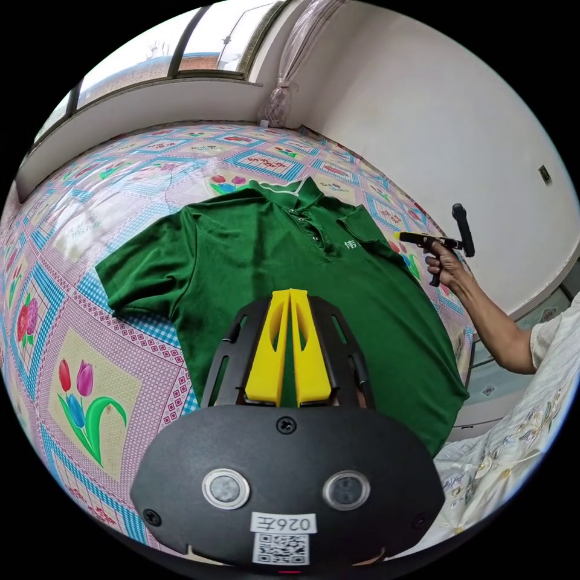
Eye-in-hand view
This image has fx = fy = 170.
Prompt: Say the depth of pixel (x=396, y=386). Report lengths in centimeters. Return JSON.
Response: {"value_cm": 27.4}

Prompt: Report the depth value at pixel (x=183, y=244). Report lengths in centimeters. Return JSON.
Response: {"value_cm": 28.2}

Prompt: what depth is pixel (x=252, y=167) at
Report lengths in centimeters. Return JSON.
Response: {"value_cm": 53.1}

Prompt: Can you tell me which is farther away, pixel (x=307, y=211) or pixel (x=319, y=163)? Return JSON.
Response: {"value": "pixel (x=319, y=163)"}

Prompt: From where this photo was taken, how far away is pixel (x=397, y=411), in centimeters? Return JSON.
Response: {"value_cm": 25.0}

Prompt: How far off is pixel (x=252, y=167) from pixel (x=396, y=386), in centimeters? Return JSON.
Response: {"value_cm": 80.0}

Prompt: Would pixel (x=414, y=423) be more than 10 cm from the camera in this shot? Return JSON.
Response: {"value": true}

